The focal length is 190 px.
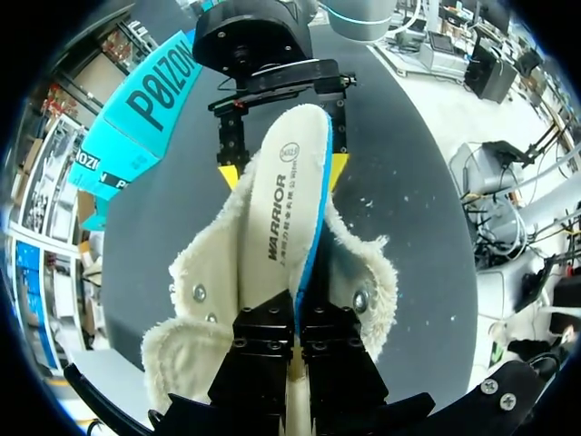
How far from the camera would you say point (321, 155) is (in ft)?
0.306

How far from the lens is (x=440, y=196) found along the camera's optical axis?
154 millimetres

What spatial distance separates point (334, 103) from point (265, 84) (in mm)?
57

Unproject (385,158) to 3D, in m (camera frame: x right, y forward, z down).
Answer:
(0.092, 0.176, -0.067)

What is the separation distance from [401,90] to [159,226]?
1.298ft

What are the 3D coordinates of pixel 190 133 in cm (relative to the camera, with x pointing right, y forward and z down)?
(-17.2, 25.3, -14.6)

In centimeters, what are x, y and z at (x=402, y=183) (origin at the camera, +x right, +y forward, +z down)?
(10.5, 16.6, -3.9)

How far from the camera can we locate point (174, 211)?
0.216 m

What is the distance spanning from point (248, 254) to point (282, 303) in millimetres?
40

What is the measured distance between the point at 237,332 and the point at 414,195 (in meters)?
0.182

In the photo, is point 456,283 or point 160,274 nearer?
point 456,283

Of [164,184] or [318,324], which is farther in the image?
[164,184]

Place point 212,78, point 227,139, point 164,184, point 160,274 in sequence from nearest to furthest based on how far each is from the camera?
1. point 227,139
2. point 160,274
3. point 164,184
4. point 212,78

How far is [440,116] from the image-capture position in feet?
2.921

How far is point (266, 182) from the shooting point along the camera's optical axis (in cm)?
11.4

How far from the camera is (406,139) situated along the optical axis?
0.578 feet

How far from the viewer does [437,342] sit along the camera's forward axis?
0.390ft

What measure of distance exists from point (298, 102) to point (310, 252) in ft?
0.707

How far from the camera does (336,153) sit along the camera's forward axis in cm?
13.6

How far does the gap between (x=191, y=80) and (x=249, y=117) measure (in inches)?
11.60

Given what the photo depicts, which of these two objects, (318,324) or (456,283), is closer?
(318,324)

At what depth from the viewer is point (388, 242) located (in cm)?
15.5

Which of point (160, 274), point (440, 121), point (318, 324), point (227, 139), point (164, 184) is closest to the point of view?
point (318, 324)
